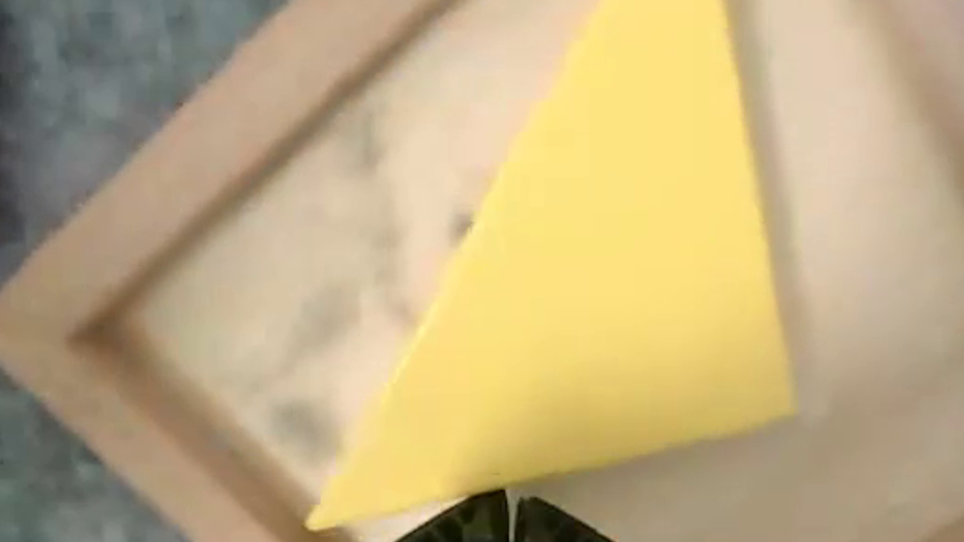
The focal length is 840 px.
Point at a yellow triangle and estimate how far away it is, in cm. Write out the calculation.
Position in the image: (599, 330)
Endpoints: (478, 214), (791, 384)
Size in the image = sqrt((791 - 478)**2 + (384 - 214)**2) = 356 px
Physical size ~ 4.9 cm
Distance = focal length * physical size / size in the image = 840 * 4.9 / 356 = 11.6 cm
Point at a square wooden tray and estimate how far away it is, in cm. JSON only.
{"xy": [209, 325], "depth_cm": 11.4}
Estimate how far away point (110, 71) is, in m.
0.106
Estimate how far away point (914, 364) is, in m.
0.121
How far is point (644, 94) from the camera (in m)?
0.105
